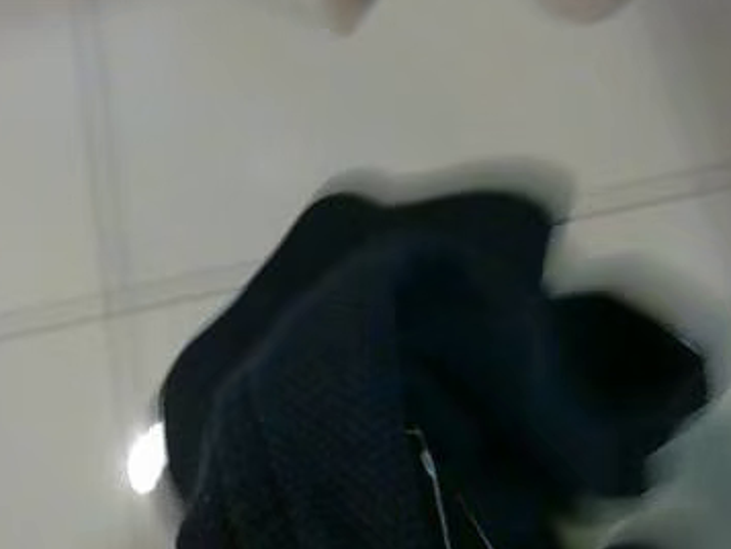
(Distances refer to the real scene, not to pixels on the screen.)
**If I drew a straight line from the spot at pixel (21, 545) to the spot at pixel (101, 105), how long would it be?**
47.9 cm

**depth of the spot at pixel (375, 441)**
7.6 cm

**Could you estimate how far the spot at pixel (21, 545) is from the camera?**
80.4 cm

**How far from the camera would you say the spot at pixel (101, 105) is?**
91.2 cm

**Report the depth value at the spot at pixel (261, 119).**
88.8 cm

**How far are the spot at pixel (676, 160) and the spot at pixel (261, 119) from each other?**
41.5 cm

